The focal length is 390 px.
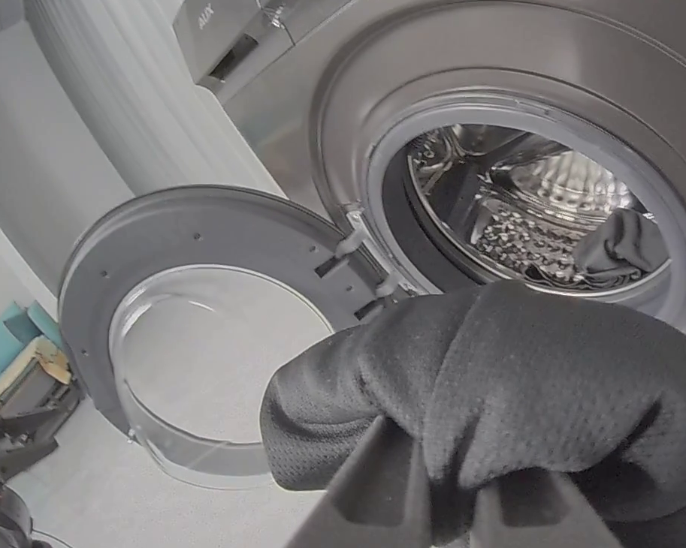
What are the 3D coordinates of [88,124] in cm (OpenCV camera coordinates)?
(-252.4, -125.6, 339.1)

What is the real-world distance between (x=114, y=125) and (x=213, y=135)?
159.8cm

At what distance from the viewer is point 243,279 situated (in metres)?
0.469

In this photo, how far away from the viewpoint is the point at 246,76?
378mm

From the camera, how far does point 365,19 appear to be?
0.230 m

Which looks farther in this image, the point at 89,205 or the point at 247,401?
the point at 89,205

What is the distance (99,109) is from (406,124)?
3371 mm

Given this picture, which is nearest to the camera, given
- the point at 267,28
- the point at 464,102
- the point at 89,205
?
the point at 464,102

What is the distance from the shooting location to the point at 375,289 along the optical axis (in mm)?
495

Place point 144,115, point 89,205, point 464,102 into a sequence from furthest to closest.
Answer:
1. point 89,205
2. point 144,115
3. point 464,102

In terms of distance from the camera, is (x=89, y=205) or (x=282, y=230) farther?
(x=89, y=205)

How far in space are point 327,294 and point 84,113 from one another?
3922 mm

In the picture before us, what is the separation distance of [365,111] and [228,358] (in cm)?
36.1

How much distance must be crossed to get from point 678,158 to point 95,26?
268.7 cm

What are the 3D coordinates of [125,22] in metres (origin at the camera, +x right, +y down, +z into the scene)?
(-1.113, -1.101, 1.561)

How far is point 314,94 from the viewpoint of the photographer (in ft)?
1.089

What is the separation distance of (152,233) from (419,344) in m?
0.421

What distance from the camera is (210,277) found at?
465mm

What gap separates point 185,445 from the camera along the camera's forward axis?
1.926 ft

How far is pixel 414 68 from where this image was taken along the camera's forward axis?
0.251m

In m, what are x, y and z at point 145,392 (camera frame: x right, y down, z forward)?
(-0.274, 0.170, 0.541)

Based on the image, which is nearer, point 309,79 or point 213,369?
point 309,79

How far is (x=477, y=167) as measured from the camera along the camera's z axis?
665 mm
